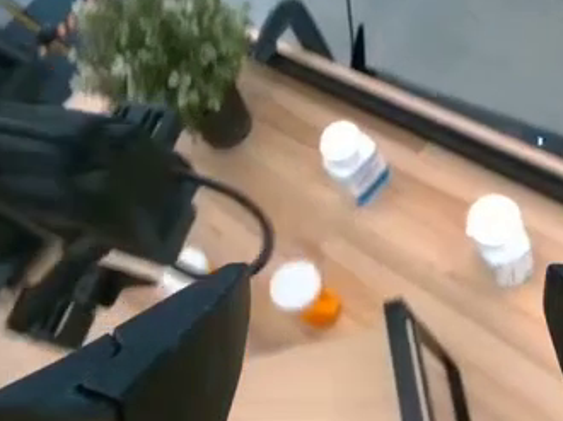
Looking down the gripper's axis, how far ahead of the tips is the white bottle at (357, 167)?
39.6 centimeters
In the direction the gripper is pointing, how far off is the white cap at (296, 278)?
31.8 centimeters
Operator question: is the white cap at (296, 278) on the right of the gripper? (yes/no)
No
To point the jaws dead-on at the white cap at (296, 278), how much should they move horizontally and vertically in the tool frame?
5.8 centimeters left / 18.2 centimeters down
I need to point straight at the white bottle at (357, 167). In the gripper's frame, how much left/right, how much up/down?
0.5 centimeters left / 10.8 centimeters down
